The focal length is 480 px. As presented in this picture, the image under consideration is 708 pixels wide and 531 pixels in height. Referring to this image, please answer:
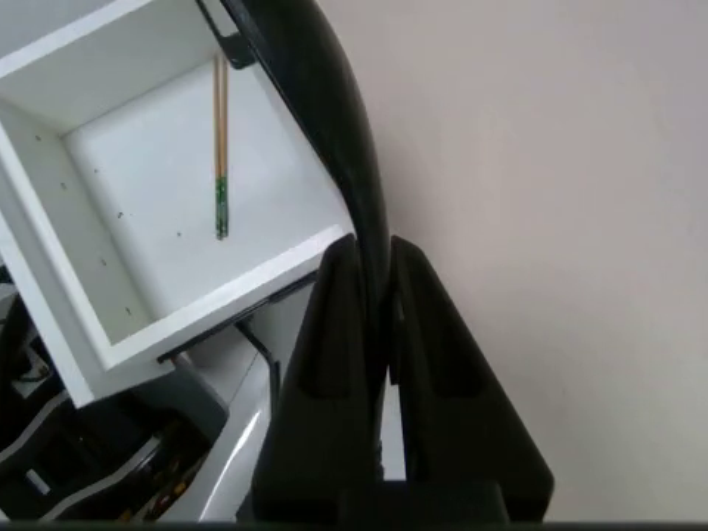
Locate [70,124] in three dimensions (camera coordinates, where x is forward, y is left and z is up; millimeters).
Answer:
(601, 364, 181)

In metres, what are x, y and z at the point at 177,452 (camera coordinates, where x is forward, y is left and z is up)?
(0.749, 0.279, -0.296)

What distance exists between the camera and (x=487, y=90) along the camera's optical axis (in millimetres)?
198

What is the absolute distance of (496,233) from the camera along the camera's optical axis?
192mm

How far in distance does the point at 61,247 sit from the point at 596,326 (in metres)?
0.468

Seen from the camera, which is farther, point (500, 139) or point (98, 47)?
point (98, 47)

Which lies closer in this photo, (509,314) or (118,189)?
(509,314)

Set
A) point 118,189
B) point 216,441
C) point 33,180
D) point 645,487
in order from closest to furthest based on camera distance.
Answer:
point 645,487 < point 33,180 < point 118,189 < point 216,441

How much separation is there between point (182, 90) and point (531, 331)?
22.63 inches

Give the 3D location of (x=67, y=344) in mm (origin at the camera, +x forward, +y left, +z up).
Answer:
(411, 252, -69)

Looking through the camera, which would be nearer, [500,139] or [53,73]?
[500,139]

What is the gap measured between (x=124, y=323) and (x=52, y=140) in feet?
0.865

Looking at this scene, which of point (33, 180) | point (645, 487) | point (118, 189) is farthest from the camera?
point (118, 189)

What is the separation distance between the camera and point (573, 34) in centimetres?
20.5

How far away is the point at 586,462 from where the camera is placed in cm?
18.6

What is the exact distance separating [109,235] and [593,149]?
1.877ft

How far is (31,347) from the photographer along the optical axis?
743mm

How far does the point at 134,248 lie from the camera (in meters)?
0.602

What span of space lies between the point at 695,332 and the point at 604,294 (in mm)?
41

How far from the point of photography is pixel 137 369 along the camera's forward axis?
0.507 metres

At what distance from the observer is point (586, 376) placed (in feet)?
0.621

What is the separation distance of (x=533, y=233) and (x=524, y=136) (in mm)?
40

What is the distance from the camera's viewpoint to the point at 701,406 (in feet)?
0.633
